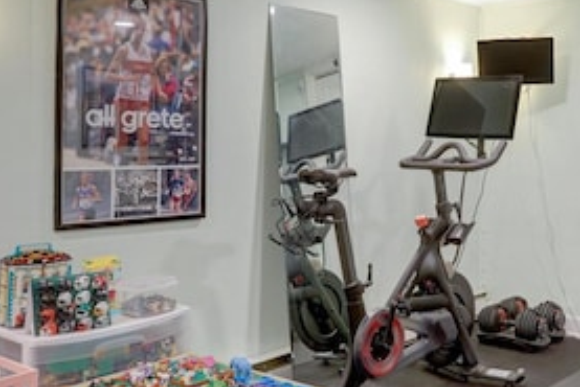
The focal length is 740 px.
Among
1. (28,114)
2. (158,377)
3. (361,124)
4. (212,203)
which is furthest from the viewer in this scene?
(361,124)

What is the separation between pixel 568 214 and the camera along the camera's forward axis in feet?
16.4

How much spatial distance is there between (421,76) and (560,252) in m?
1.60

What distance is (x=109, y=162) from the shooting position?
3.50 m

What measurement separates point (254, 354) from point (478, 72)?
107 inches

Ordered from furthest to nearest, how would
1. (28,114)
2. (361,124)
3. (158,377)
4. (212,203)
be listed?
(361,124) → (212,203) → (28,114) → (158,377)

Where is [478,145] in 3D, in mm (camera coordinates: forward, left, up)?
(4206, -1098, 281)

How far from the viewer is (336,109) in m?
4.46

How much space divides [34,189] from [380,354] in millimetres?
1665

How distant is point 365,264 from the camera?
4762 millimetres

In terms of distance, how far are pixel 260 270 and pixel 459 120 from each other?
1621mm

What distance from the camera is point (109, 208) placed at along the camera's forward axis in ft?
11.5

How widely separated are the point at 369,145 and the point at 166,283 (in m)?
1.98

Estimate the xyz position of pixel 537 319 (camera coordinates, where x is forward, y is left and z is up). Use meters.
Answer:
(4.65, -1.62, -0.82)

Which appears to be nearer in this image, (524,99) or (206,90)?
(206,90)

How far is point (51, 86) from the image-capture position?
11.0 ft

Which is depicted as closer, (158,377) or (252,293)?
(158,377)

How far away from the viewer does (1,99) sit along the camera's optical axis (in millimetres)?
3209

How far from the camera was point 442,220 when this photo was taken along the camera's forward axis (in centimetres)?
374

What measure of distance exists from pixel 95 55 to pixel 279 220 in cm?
131

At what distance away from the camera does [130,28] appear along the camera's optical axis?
11.6 feet

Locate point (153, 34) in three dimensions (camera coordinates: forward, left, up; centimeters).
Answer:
(363, 62, 74)

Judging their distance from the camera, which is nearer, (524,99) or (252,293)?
(252,293)
